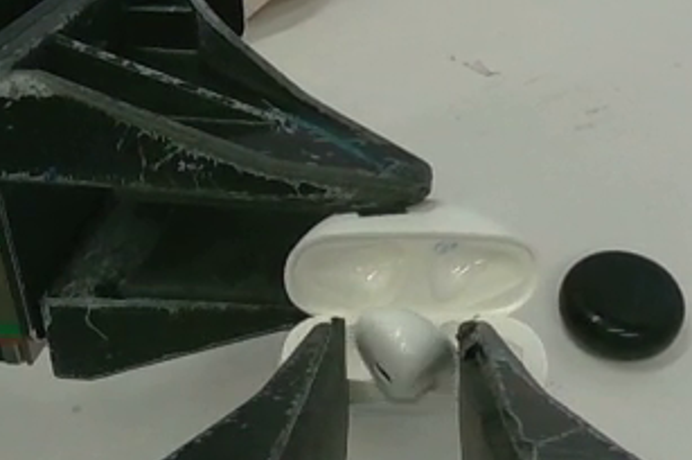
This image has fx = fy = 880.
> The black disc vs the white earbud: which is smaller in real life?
the white earbud
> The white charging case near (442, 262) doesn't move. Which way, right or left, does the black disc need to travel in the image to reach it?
left
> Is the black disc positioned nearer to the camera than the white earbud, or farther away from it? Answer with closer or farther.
farther
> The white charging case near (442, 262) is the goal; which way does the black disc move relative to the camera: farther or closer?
closer
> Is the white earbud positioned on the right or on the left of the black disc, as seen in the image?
left
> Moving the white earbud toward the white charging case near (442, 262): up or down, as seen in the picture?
up
